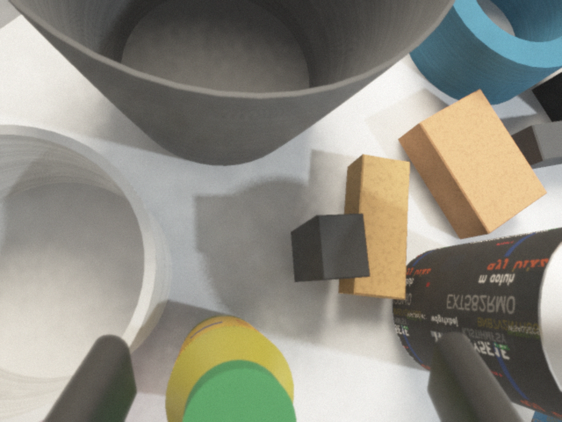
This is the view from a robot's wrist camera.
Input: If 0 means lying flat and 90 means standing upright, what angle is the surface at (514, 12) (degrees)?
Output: 90 deg
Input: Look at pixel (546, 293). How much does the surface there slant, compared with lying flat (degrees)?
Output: 47 deg
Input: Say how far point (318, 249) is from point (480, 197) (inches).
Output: 4.5 inches
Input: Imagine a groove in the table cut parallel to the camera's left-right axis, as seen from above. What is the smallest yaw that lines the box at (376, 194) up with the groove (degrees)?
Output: 84 deg
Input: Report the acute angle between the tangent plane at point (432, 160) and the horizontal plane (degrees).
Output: 90 deg
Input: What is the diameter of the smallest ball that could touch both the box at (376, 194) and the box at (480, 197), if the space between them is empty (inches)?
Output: 0.7 inches
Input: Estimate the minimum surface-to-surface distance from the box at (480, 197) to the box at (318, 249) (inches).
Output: 2.9 inches
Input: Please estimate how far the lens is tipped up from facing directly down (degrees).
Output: 16 deg
